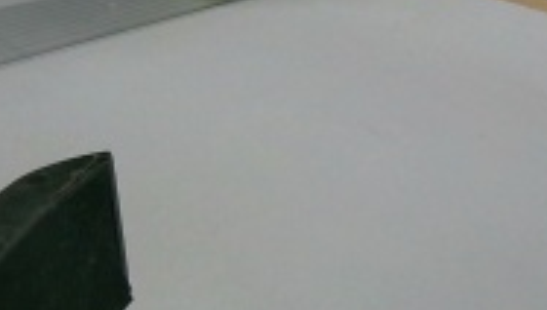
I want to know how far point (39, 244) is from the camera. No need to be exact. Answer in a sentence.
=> The depth at point (39, 244) is 3 inches.
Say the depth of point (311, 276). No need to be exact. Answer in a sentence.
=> The distance from the camera to point (311, 276) is 9 inches.
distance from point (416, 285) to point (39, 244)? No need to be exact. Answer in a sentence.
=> Measured in 3D, the distance from point (416, 285) to point (39, 244) is 7 inches.
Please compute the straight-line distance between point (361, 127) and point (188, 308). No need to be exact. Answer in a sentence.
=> The distance from point (361, 127) to point (188, 308) is 5 inches.
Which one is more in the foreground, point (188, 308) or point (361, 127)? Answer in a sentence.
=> Between point (361, 127) and point (188, 308), the nearer to the camera turns out to be point (188, 308).
